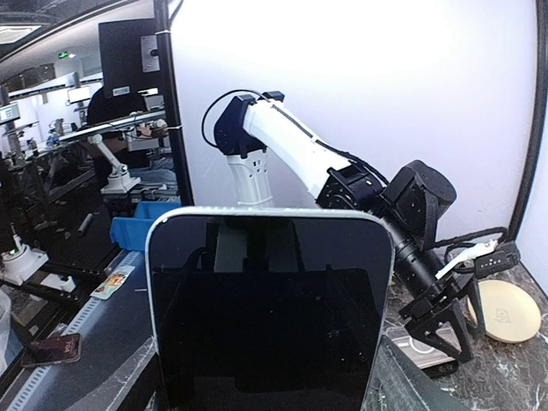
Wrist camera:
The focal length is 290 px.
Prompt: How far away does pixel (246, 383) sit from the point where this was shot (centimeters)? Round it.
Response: About 8 cm.

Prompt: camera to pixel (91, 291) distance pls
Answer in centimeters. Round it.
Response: About 68 cm.

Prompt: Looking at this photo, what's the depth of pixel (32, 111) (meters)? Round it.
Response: About 2.55 m.

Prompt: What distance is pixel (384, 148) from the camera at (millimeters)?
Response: About 694 mm.

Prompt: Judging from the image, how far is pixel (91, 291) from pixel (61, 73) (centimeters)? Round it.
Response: About 378 cm.

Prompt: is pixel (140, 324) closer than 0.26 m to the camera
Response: No.

